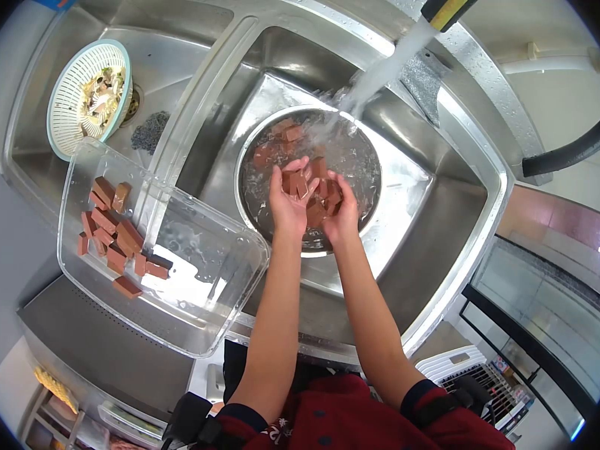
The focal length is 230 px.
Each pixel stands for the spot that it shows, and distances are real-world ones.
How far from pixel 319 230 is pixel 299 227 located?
0.269 feet

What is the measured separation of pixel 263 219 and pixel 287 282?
13.8 cm

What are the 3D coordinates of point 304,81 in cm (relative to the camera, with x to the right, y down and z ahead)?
(1.1, -29.4, 40.6)

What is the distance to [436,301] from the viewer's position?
405mm

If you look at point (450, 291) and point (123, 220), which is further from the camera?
point (450, 291)

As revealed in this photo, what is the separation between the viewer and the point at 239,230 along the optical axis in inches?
9.93

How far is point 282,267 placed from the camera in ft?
1.104

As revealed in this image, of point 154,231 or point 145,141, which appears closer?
point 154,231

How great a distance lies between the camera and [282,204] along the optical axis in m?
0.350

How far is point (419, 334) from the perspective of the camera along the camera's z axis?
0.421m

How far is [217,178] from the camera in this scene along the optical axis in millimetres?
458

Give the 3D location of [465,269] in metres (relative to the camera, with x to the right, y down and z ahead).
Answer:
(0.348, 0.093, 0.385)

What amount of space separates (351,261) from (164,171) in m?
0.312

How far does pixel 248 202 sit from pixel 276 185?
0.253 ft

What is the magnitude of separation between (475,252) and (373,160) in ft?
0.961

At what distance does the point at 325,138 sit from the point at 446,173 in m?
0.351

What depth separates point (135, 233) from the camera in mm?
266

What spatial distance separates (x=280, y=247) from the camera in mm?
347

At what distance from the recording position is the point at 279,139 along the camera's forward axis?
1.252 feet

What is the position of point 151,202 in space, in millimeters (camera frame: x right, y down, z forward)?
(-206, -31, 271)
